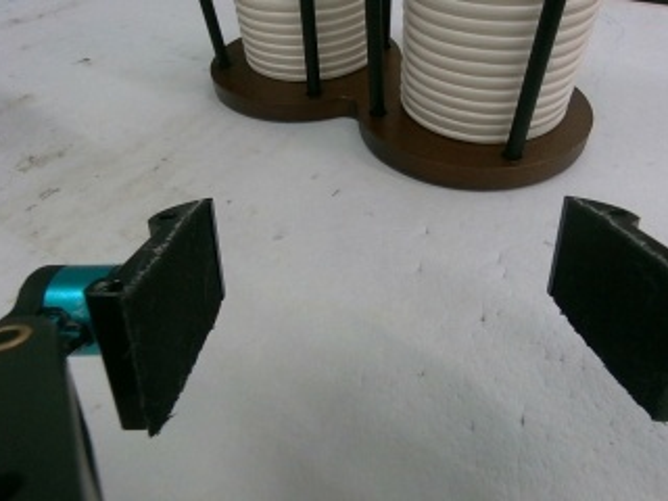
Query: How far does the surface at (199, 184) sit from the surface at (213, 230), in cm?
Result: ~9.8 centimetres.
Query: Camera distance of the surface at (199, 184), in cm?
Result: ~20.1 centimetres.
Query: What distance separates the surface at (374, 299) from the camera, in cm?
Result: ~15.0 centimetres.
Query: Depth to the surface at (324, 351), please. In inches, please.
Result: ~5.4 inches.
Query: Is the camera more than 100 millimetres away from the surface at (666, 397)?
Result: No.
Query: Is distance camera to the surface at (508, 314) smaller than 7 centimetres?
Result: No.
